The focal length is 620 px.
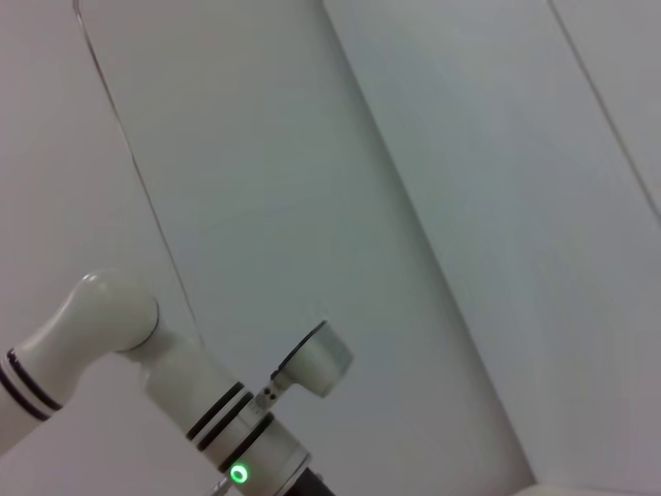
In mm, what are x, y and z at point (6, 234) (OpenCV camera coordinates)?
(-412, -19, 787)

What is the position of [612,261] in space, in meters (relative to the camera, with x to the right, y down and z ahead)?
(0.272, 0.012, 0.623)

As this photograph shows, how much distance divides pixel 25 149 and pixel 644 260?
28.96 inches

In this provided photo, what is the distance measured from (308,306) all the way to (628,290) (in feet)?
1.330

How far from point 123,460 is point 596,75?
0.674 m

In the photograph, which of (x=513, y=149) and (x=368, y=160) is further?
(x=368, y=160)

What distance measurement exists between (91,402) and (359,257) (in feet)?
1.290

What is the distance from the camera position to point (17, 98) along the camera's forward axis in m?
0.820

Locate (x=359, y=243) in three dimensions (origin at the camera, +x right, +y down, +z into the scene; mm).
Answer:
(32, -9, 891)

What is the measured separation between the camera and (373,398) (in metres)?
0.855

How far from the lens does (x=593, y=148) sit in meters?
0.606

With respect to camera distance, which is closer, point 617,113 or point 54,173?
point 617,113

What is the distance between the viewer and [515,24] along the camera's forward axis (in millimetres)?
648

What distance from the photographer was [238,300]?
83.5cm

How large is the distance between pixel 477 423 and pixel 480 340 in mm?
120

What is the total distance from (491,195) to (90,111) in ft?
1.749

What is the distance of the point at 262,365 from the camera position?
82.7 cm

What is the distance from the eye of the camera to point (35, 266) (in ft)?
2.582

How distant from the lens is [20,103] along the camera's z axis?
2.691 feet

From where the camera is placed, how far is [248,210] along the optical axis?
0.861m

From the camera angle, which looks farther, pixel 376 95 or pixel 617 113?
pixel 376 95
